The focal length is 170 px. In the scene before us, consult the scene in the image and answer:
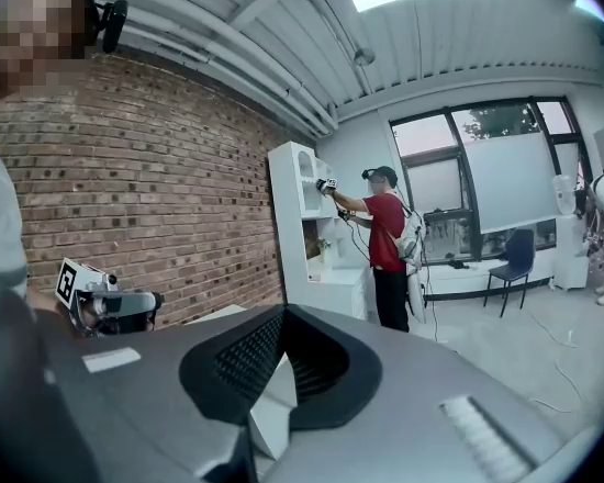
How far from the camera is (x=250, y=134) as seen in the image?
1.259 m

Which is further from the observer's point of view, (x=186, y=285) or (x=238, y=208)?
(x=238, y=208)

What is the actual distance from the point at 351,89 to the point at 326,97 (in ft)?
1.205

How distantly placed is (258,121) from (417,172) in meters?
2.249

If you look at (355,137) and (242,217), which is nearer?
(242,217)

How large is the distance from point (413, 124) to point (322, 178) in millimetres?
1779

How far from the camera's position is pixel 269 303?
4.486ft

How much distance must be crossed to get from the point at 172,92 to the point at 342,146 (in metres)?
2.184

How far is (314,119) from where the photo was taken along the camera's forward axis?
1.751 metres

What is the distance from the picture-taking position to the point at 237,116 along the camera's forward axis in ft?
3.705

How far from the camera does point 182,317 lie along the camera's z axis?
0.770 m

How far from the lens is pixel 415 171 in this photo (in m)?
2.061

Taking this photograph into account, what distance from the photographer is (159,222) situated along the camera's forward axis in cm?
69.6

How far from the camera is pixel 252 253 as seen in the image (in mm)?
1239

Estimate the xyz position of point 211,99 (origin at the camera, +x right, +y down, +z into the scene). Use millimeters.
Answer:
(-692, -1096, 902)

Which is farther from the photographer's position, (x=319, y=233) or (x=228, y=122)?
(x=319, y=233)

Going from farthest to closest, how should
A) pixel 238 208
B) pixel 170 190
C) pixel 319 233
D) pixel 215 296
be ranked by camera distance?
pixel 319 233
pixel 238 208
pixel 215 296
pixel 170 190

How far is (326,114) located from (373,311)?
8.263ft

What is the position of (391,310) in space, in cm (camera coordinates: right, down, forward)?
(71.9, 55.9, 122.8)

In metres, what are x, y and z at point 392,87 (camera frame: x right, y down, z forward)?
(1.298, -2.054, 1.569)

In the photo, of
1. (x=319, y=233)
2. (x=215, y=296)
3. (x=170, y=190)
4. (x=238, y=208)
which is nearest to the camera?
(x=170, y=190)

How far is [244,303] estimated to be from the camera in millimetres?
1150

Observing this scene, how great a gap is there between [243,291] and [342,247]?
142.4 centimetres
